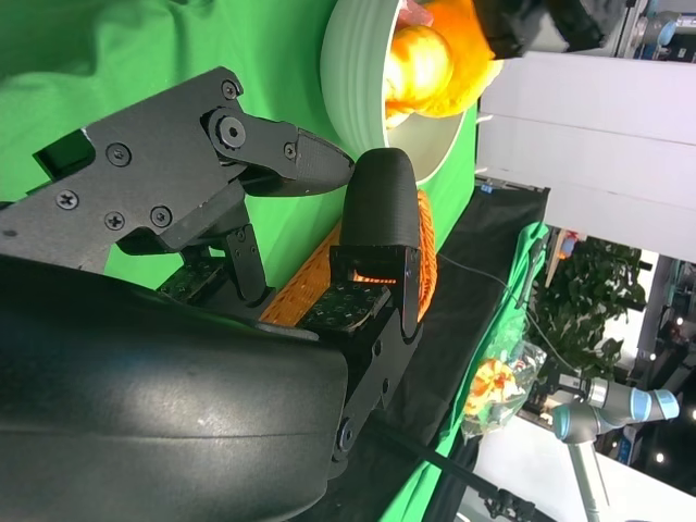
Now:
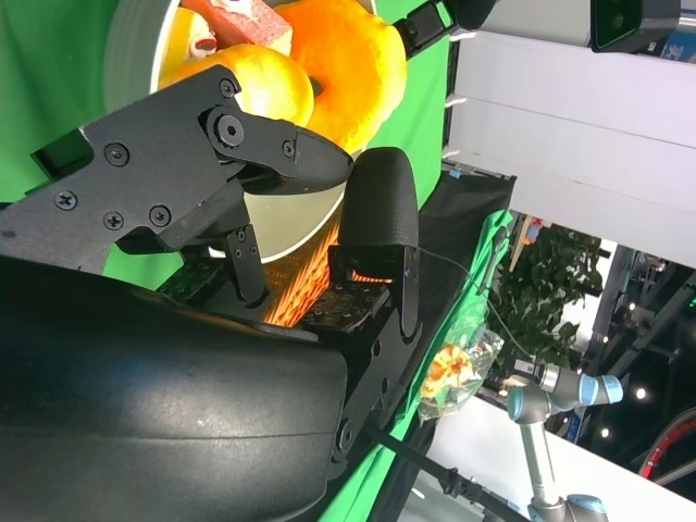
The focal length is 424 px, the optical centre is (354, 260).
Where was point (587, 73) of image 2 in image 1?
[616, 83]
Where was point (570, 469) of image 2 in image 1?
[625, 494]
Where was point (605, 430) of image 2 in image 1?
[659, 455]
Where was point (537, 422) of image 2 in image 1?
[586, 441]
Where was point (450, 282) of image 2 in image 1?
[489, 296]
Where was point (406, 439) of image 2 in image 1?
[451, 456]
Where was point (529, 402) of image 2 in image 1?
[576, 420]
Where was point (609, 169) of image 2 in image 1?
[645, 177]
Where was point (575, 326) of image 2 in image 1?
[619, 343]
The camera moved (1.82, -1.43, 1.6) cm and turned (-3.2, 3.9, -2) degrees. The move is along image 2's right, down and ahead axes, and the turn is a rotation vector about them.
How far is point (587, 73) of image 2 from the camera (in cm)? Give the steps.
Match in image 1: (616, 83)
Lens distortion: small
Without the rotation = (616, 83) rotated by (3.2, -3.9, 2) degrees = (590, 71)
Disparity in x = 590 − 587 = 3 px, too small to triangulate
Depth by eye ≈ 189.6 cm
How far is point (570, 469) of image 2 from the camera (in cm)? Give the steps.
Match in image 1: (625, 494)
Lens distortion: small
Without the rotation = (625, 494) rotated by (3.2, -3.9, 2) degrees = (572, 464)
Disparity in y = 464 − 469 = -5 px, too small to triangulate
Depth by eye ≈ 177.4 cm
